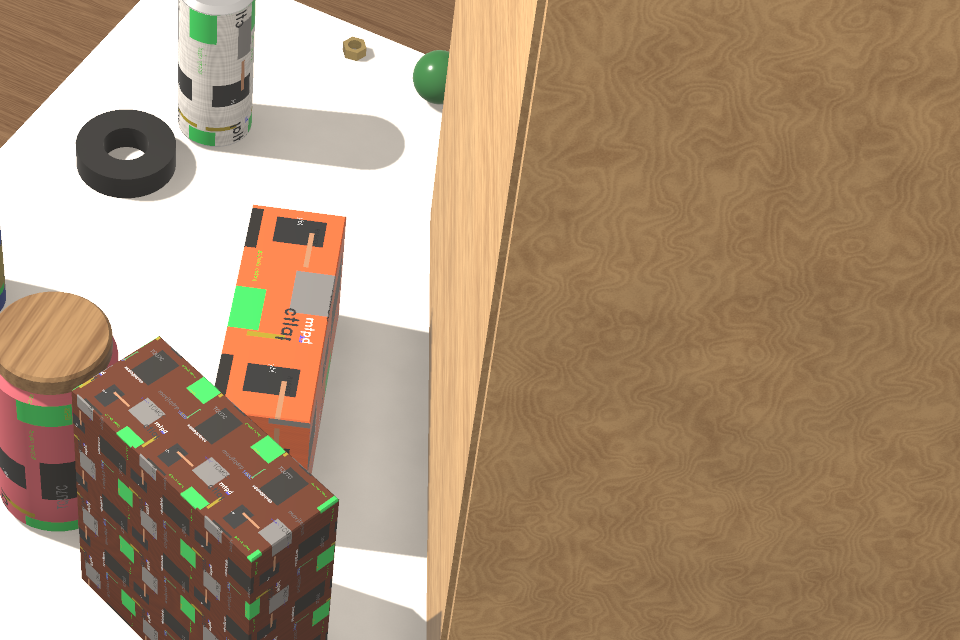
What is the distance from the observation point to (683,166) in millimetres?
1009

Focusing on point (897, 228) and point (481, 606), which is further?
point (481, 606)

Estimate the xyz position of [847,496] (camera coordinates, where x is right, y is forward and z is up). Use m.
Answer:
(0.187, 1.188, -0.090)

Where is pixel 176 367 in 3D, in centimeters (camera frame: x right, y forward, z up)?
(-17.0, 130.8, -2.7)

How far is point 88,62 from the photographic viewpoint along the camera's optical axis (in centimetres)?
172.7

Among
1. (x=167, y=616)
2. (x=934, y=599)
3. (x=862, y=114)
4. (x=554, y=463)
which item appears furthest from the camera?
(x=167, y=616)

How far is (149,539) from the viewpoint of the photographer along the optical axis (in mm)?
1316

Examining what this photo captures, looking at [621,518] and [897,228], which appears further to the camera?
[621,518]

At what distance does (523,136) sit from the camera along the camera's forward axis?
1.004 m

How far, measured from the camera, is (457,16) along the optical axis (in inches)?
58.06

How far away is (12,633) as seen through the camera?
139.7 cm

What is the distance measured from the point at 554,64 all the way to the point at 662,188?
8.8 cm

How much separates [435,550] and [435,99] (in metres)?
0.445

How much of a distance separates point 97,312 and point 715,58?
533 millimetres

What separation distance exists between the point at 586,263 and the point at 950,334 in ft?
0.588

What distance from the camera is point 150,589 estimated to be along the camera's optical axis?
1.353m

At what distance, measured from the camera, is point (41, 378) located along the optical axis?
1.338 m
